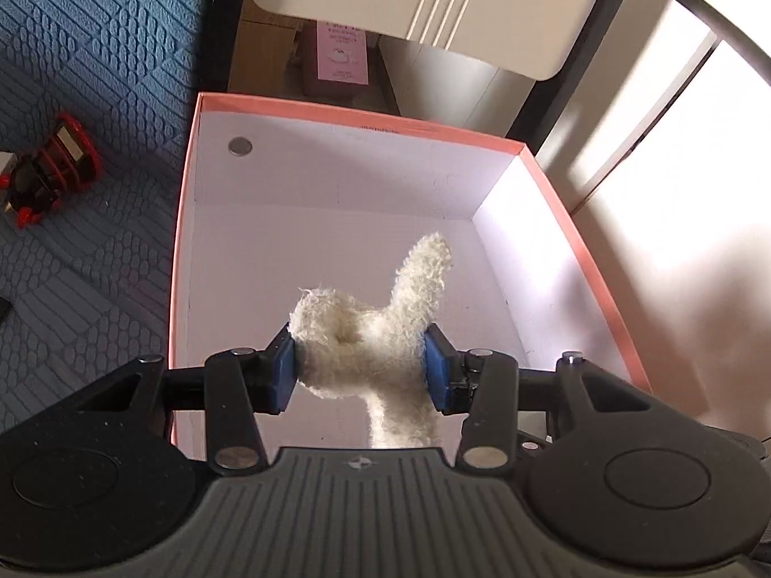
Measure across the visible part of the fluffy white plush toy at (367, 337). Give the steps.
Real span ≈ 4.3 cm
Edge pixels: (290, 333), (423, 341)
Apparent span = √((423 − 290)² + (341 − 333)²) = 133 px
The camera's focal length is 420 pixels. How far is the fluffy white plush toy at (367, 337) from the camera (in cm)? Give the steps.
Depth = focal length × real span ÷ apparent span = 420 × 4.3 ÷ 133 = 13.6 cm
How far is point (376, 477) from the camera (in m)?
0.056
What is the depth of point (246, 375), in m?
0.099
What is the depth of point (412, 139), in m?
0.361
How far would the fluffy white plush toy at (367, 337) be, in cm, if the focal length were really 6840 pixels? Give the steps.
Depth = focal length × real span ÷ apparent span = 6840 × 4.3 ÷ 133 = 221.1 cm
